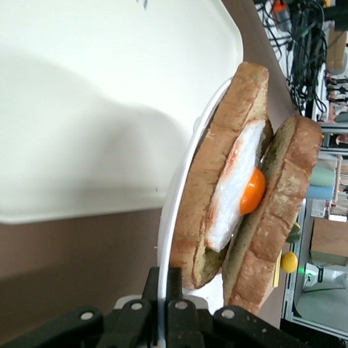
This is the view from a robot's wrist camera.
For this image, determine the depth of pixel column 147, row 173.
0.275 m
Please compare the fried egg @ column 251, row 191 and pixel column 75, row 160 and say which is nearer to the camera.
The fried egg @ column 251, row 191
Camera-wise, pixel column 62, row 247 or pixel column 347, row 253, which is closer?
Pixel column 62, row 247
For my depth test, please say which of pixel column 48, row 91 and pixel column 304, row 108 is the farther object.
Pixel column 304, row 108
How far is pixel column 260, row 212 from where the picture was taken?
0.169 m
